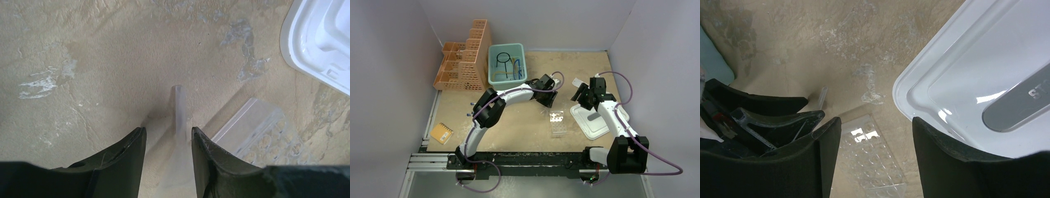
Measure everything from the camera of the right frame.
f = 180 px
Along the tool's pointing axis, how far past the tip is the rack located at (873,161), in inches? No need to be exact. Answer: About 1 in
